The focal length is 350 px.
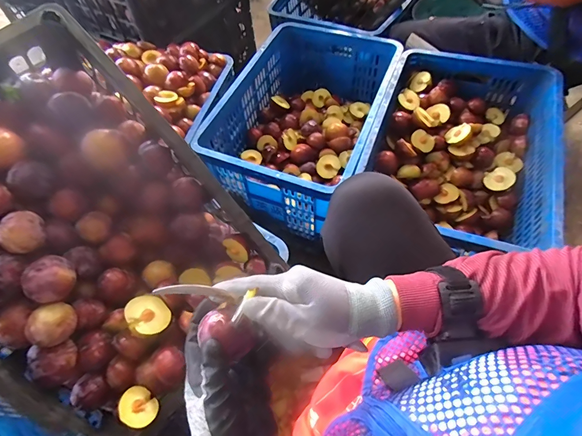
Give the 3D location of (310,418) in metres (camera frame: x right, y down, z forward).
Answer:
(0.024, 0.255, 0.448)

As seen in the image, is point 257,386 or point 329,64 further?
point 329,64

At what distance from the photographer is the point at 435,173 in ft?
2.816

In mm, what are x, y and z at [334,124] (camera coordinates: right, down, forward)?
(119, -258, 967)

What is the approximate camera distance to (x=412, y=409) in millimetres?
261

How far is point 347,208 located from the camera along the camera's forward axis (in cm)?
51.5

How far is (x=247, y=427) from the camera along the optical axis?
1.014 ft

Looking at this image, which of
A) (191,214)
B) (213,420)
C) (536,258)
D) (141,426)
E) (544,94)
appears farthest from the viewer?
(544,94)

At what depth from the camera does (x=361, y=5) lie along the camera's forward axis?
3.537 feet

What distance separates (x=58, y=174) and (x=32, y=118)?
95mm

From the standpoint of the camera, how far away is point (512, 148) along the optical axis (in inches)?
35.38

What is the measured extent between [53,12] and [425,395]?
0.572 metres

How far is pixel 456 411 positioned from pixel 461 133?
2.469 feet

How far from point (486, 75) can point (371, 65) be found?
0.304 meters

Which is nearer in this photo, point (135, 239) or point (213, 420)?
point (213, 420)

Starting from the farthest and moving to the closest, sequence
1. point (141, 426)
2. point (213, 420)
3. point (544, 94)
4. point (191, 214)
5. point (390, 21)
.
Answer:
point (390, 21) → point (544, 94) → point (191, 214) → point (141, 426) → point (213, 420)

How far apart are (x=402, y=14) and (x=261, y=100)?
497mm

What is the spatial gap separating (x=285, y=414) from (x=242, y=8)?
4.255 feet

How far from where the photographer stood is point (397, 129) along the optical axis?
86.1cm

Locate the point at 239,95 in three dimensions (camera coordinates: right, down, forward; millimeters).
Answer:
(-136, -322, 923)

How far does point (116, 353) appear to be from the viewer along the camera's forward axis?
0.480m

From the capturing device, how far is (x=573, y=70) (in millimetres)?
835

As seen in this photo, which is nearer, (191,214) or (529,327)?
(529,327)
